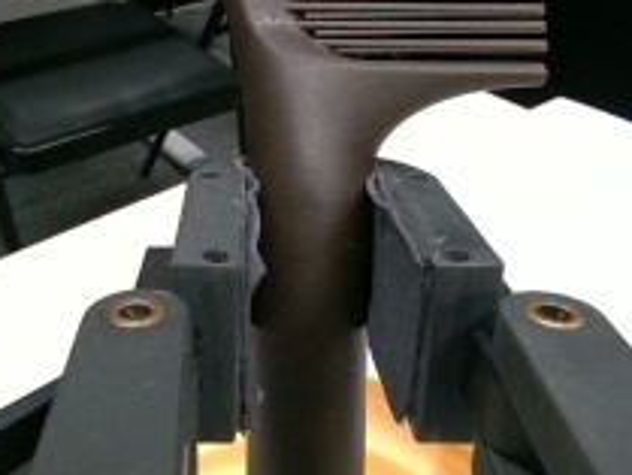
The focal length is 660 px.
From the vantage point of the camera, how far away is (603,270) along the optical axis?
34.5 centimetres

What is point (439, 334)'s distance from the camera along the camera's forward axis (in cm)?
8.3

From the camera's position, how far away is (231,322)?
79 millimetres

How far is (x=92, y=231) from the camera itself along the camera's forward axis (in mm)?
361

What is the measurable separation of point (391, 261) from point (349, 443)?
3.4cm

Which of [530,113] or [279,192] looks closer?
[279,192]

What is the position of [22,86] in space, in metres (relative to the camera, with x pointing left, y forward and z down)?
(0.428, 0.916, -0.220)

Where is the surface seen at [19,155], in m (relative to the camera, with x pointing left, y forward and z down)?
(0.386, 0.823, -0.106)

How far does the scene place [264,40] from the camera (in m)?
0.10

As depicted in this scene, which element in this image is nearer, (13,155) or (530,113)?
(530,113)

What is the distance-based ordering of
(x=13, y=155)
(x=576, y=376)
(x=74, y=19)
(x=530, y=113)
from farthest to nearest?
1. (x=74, y=19)
2. (x=13, y=155)
3. (x=530, y=113)
4. (x=576, y=376)

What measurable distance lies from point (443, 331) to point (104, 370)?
41mm

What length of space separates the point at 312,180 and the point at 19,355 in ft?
0.80

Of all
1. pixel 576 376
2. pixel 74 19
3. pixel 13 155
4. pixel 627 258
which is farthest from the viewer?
pixel 74 19

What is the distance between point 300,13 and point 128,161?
5.048 ft

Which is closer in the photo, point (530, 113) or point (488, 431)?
point (488, 431)

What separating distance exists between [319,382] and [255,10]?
0.191 ft

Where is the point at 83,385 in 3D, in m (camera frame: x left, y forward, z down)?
(0.022, 0.061, 0.014)

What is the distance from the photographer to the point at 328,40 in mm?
100

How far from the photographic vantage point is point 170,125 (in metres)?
0.96

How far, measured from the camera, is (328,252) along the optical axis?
101 millimetres

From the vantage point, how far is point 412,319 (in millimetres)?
85

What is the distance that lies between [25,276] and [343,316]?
0.28 metres
